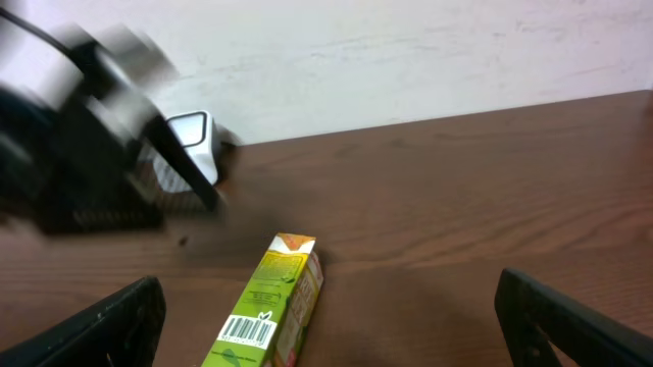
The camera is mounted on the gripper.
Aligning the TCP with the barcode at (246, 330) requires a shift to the left.
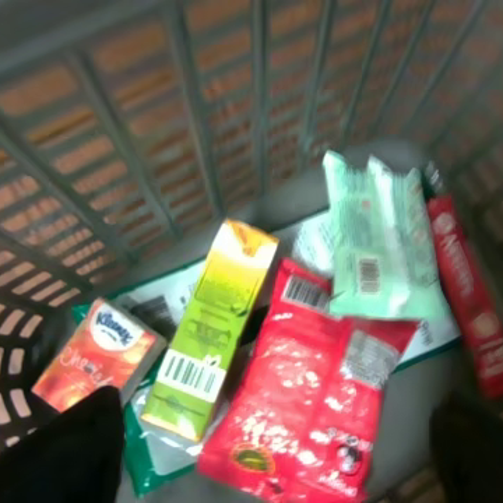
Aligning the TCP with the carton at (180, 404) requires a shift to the left.
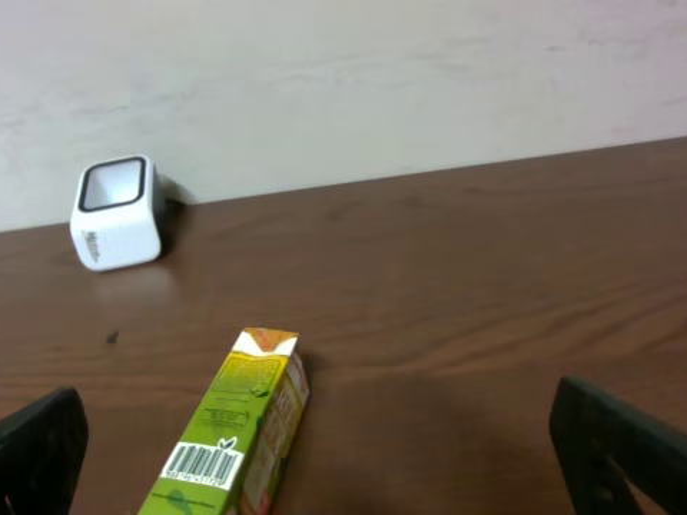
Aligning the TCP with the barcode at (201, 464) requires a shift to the left.
